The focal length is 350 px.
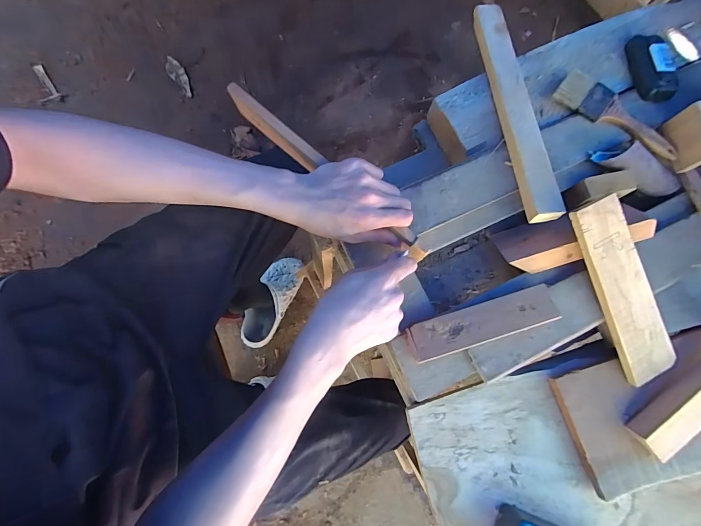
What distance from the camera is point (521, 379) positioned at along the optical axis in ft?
1.54

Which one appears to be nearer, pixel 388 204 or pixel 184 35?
pixel 388 204

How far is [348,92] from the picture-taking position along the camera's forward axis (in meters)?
1.28

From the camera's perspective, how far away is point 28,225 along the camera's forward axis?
3.851 ft

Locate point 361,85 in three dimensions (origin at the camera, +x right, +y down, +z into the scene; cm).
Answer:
(4.2, -64.5, 128.2)

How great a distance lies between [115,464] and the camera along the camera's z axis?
36.8cm

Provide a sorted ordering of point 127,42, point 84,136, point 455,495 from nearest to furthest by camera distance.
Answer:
point 84,136
point 455,495
point 127,42

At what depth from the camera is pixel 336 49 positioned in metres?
1.32

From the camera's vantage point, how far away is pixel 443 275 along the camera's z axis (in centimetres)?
51.2

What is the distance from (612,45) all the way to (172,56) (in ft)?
4.33

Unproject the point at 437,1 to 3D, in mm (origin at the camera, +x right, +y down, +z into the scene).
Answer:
(336, -1005, 1352)

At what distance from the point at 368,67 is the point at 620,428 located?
50.75 inches

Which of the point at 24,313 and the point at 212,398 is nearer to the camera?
the point at 24,313

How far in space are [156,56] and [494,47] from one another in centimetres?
123.5

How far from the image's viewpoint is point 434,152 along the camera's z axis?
1.828 feet

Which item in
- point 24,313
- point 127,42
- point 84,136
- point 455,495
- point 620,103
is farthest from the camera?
point 127,42

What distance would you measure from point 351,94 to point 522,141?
0.97 meters

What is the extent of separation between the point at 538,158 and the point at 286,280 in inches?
30.84

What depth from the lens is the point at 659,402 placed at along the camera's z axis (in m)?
0.43

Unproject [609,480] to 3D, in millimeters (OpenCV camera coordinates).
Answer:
(315, 263, 423)

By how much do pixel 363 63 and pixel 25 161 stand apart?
4.008ft

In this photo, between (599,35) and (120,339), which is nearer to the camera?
(120,339)

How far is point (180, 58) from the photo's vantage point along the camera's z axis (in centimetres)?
125.5
